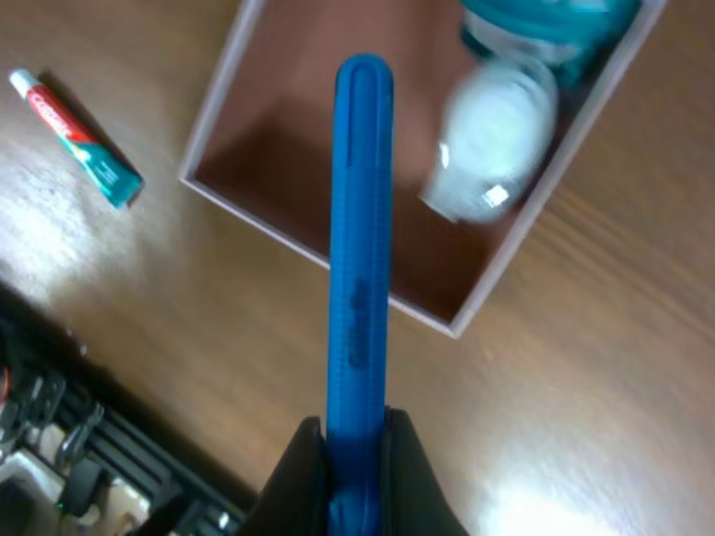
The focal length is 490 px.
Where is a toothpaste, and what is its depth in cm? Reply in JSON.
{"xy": [119, 183], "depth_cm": 41.2}
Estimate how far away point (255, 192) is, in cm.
37.7
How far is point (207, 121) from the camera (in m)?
0.29
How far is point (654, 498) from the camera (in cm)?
33.3
